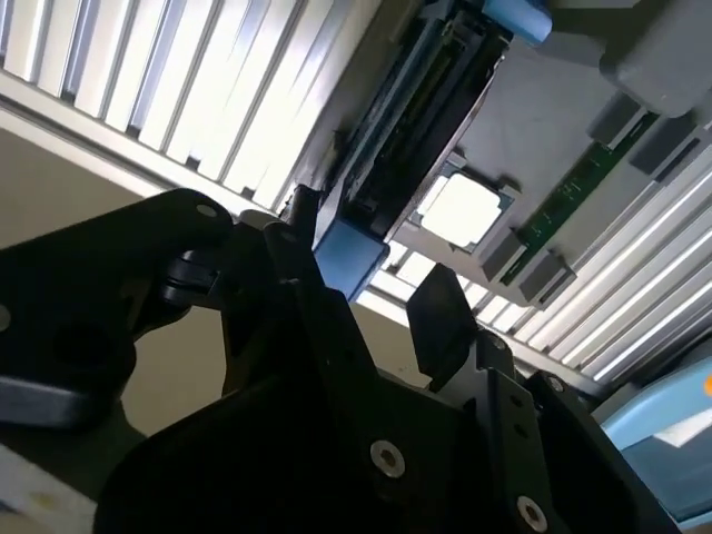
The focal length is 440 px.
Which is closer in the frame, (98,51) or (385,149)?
(385,149)

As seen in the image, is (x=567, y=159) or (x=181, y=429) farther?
(x=567, y=159)

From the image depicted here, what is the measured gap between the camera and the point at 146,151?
0.940 ft

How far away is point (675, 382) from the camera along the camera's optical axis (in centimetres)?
33.7

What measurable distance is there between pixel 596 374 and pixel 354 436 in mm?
388

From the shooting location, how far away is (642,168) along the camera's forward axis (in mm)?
265

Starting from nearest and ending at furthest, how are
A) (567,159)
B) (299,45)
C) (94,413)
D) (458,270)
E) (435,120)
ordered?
(94,413)
(435,120)
(299,45)
(567,159)
(458,270)

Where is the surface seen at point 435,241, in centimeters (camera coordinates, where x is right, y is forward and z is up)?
(5.6, 30.6, 1.6)

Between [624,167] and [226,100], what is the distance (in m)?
0.25

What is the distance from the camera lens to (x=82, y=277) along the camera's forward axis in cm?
7.3

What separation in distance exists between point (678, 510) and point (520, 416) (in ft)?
1.62

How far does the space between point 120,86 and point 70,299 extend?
0.25 meters

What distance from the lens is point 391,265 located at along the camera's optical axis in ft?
1.09

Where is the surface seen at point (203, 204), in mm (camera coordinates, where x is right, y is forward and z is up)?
(-36, 104, 14)

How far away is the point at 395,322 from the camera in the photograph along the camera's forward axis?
35.5cm

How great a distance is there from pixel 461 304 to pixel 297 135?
0.19 metres

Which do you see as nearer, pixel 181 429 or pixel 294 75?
pixel 181 429

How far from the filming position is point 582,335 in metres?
0.36

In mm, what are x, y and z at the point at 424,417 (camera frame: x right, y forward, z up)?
(14, 86, -30)

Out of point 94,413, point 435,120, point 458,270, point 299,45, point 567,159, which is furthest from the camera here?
point 458,270

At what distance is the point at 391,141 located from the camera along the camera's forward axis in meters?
0.13

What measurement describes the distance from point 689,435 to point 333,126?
39.2cm

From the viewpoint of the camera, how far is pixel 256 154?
28.6cm
